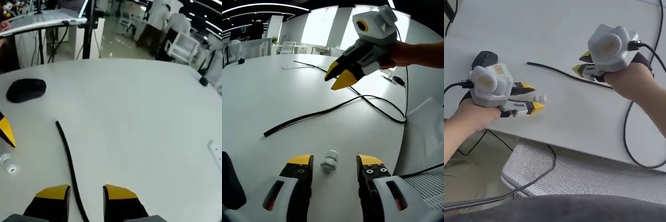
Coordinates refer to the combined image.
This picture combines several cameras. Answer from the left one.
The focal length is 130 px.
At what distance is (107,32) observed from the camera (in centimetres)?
387.0

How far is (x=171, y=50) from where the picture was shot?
2.29 meters

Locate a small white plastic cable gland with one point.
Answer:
(7, 163)

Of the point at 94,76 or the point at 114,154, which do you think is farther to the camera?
the point at 94,76

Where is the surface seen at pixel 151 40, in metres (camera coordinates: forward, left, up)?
(3.081, -1.141, 1.850)

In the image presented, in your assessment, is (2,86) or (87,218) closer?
(87,218)

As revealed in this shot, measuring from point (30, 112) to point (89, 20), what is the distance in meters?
0.39

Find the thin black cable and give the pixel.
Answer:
[72,172]

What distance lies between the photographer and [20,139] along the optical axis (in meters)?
0.20

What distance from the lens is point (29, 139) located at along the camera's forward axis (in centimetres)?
20.4

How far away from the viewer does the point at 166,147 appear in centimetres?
27.6

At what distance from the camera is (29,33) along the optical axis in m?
1.17

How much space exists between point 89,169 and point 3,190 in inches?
5.82

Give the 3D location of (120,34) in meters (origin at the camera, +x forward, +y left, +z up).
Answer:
(4.038, -0.436, 2.594)

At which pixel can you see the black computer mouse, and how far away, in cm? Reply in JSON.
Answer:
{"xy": [26, 89], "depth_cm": 24.8}

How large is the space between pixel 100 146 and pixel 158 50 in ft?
10.08

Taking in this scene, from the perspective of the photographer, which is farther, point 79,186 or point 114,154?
point 114,154

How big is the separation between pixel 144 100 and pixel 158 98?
0.06 m

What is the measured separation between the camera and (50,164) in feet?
0.61

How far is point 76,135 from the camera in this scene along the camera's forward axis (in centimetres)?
23.8
